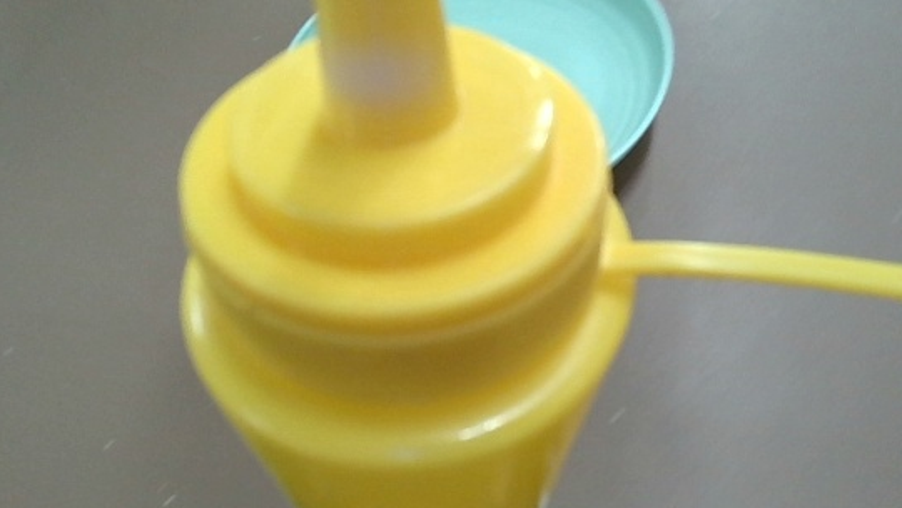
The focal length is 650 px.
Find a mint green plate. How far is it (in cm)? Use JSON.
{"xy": [560, 2], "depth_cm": 35.9}
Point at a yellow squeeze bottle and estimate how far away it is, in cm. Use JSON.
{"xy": [403, 316], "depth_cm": 6.8}
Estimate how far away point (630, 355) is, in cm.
25.6
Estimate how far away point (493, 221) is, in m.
0.069
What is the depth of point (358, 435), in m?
0.078
